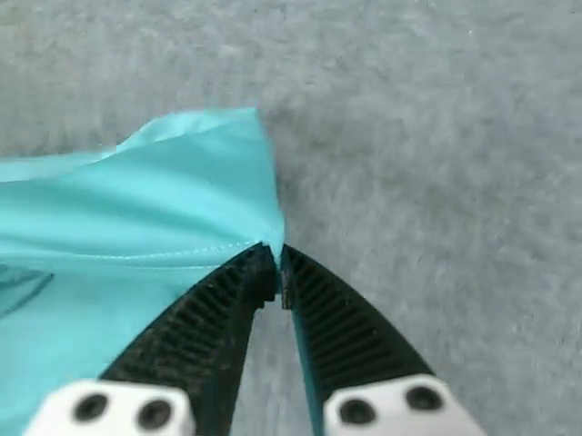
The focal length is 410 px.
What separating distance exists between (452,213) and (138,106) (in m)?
0.226

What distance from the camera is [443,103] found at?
297mm

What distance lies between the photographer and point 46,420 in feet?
0.233

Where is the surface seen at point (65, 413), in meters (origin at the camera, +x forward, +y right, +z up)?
(0.072, -0.039, -0.035)

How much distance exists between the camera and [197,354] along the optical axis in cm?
9.0

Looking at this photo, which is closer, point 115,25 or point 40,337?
point 40,337

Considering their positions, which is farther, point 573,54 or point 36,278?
point 573,54

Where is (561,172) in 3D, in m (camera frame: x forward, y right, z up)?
(0.304, 0.202, 0.029)

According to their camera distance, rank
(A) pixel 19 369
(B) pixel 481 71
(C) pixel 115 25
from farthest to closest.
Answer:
1. (B) pixel 481 71
2. (C) pixel 115 25
3. (A) pixel 19 369

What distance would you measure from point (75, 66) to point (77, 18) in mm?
33

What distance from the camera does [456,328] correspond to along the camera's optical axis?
0.930 ft

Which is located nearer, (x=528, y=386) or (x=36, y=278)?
(x=36, y=278)

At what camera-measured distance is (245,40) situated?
283 millimetres

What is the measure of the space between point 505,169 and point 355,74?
128mm

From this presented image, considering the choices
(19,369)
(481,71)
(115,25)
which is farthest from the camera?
(481,71)

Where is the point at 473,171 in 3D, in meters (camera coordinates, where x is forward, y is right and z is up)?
(0.296, 0.134, 0.029)

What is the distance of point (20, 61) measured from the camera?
267 mm

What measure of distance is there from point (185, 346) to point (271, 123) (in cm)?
20.9

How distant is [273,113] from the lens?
0.281m

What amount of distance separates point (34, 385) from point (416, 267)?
252mm

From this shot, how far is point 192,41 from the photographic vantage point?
0.915 ft

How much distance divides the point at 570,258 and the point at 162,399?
31.9 cm

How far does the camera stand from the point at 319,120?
0.284 meters
